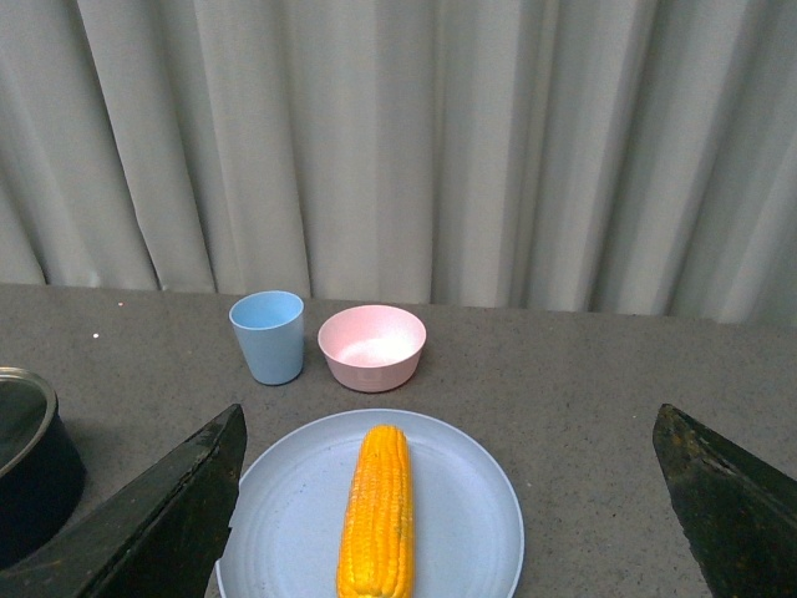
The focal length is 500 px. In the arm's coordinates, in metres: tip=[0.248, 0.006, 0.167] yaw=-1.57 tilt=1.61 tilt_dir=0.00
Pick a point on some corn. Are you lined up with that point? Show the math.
Corn: pixel (376, 511)
Going straight down, the gripper lands: below the image
Gap right in the image ≈ -0.030 m
Gap up in the image ≈ 0.163 m
Image right, in the arm's axes = (cos(yaw), sin(yaw)) = (cos(-1.57), sin(-1.57)) = (0.001, -1.000)
Image up, in the arm's axes = (-sin(yaw), cos(yaw)) = (1.000, 0.001)
Move = gap right × image right + gap up × image up = -0.030 × (0.001, -1.000) + 0.163 × (1.000, 0.001) = (0.163, 0.030) m
Goal = tip + move = (0.248, 0.006) + (0.163, 0.030) = (0.411, 0.036) m
Distance to move = √(0.163² + 0.030²) = 0.166 m
Lined up (within 0.02 m)? 0.166 ≥ 0.02, so no
